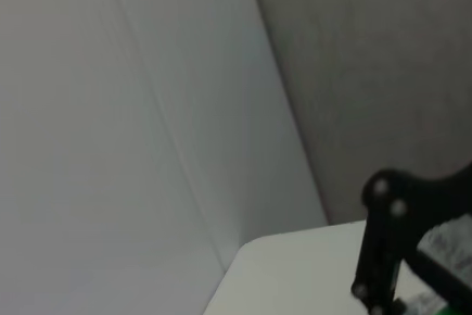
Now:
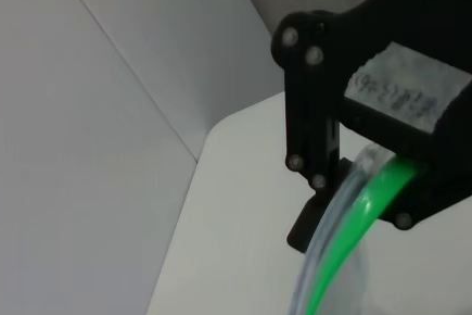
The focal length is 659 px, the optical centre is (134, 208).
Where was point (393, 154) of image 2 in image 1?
[445, 306]
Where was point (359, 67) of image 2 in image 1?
[435, 226]
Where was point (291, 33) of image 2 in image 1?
[383, 183]
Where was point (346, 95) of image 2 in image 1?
[419, 246]
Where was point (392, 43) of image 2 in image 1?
[466, 214]
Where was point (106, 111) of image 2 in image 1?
[157, 204]
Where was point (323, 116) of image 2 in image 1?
[394, 259]
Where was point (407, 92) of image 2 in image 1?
[470, 258]
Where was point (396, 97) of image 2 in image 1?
[461, 259]
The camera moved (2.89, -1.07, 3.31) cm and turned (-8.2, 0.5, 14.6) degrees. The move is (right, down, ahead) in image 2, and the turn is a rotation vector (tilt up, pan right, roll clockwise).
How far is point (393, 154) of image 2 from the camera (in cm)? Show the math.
In image 1: (445, 306)
Lens distortion: small
With the camera's turn undone = (445, 306) rotated by (8.2, -0.5, -14.6) degrees = (440, 132)
Shift in x = 440 - 393 = 47 px
Pixels from centre = 440 - 134 = 306 px
Depth = (focal length * move right - pixels from centre * move ahead) / shift = (659 * 2.89 - 306 * 3.31) / 47 = (1904.51 - 1012.86) / 47 = 891.65 / 47 = 19.0 cm
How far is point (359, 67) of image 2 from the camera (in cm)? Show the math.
In image 1: (435, 226)
Lens distortion: small
With the camera's turn undone = (435, 226) rotated by (8.2, -0.5, -14.6) degrees = (415, 56)
Shift in x = 415 - 359 = 56 px
Pixels from centre = 415 - 134 = 281 px
Depth = (focal length * move right - pixels from centre * move ahead) / shift = (659 * 2.89 - 281 * 3.31) / 56 = (1904.51 - 930.11) / 56 = 974.4 / 56 = 17.4 cm
